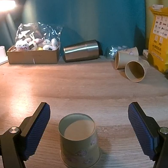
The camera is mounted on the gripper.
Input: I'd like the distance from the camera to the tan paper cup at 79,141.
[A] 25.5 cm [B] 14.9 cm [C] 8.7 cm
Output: B
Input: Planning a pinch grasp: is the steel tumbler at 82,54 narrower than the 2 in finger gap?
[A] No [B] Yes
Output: A
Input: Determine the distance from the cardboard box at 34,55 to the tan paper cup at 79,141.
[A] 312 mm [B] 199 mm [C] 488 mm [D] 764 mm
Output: C
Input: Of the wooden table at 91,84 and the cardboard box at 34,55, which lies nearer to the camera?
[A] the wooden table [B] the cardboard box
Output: A
